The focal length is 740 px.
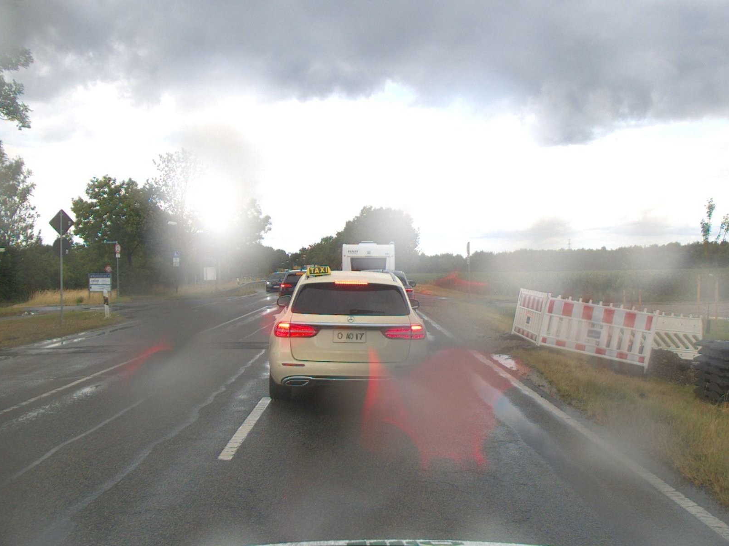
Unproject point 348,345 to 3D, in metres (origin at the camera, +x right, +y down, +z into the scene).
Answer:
(-0.16, 0.71, 7.58)

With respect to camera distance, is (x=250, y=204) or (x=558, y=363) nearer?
(x=558, y=363)

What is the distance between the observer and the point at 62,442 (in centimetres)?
657

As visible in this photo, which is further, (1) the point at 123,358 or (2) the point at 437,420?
(1) the point at 123,358

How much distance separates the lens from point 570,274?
155 ft

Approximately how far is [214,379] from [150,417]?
8.74 ft

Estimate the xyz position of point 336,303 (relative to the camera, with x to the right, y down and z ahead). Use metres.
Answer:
(-0.29, 0.30, 7.55)

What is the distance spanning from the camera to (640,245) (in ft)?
88.7

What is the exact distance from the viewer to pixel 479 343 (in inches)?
612

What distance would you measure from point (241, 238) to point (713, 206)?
207 feet

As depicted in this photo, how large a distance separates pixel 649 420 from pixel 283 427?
11.8 feet

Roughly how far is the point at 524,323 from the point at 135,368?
8.16m

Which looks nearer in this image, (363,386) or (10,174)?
(363,386)

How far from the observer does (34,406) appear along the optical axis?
8382 millimetres

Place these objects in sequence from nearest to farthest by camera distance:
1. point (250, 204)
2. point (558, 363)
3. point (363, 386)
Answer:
point (363, 386) → point (558, 363) → point (250, 204)

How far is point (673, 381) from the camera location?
12.5 meters

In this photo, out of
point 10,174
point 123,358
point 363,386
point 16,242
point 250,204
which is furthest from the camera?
point 250,204

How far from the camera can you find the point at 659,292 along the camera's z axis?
153 feet

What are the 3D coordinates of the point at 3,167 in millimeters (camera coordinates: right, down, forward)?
(-13413, -3748, 27357)

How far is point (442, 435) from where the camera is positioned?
23.4 feet

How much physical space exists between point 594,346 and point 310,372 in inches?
301

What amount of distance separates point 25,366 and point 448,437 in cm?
861

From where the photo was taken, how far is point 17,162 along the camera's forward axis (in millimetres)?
29398
